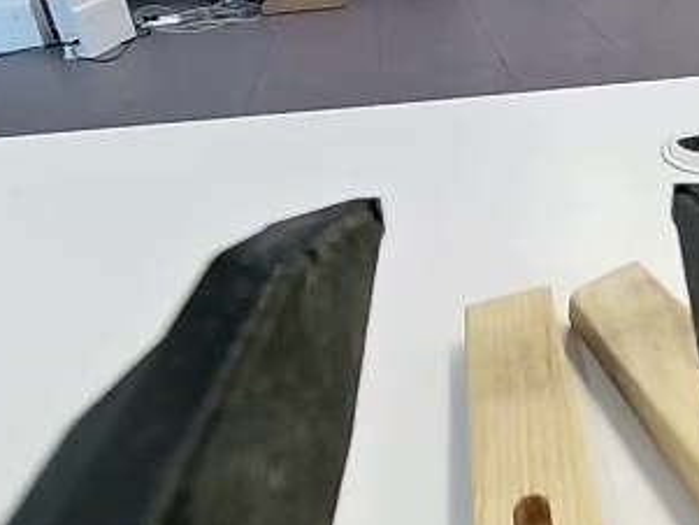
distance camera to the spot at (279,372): 71 mm.
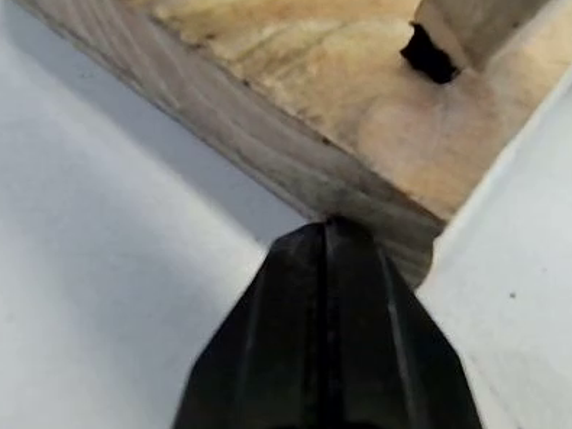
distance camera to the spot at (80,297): 93 mm.
